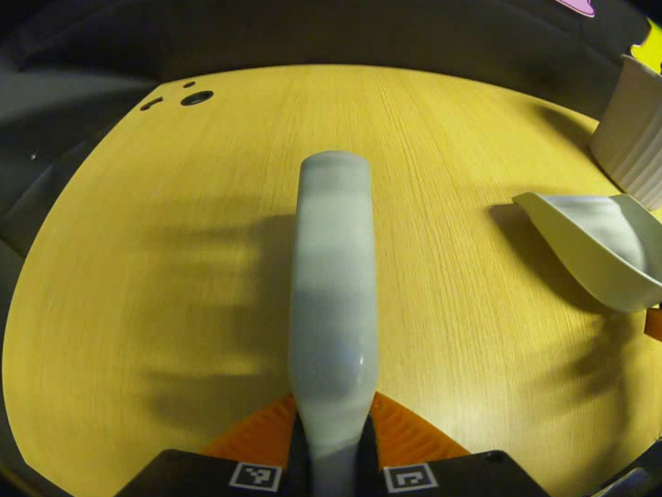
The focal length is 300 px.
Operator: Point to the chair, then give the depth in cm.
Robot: not in view
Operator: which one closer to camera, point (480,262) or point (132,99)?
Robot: point (480,262)
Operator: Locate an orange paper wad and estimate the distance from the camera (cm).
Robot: not in frame
